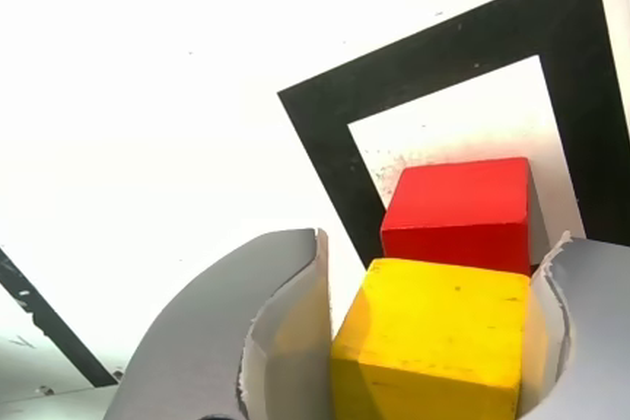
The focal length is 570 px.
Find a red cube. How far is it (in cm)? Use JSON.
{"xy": [460, 212], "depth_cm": 16.0}
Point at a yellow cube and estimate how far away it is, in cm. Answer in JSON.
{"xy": [428, 343], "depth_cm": 11.1}
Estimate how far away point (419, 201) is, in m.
0.170
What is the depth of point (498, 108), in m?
0.172
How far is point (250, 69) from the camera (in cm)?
18.5
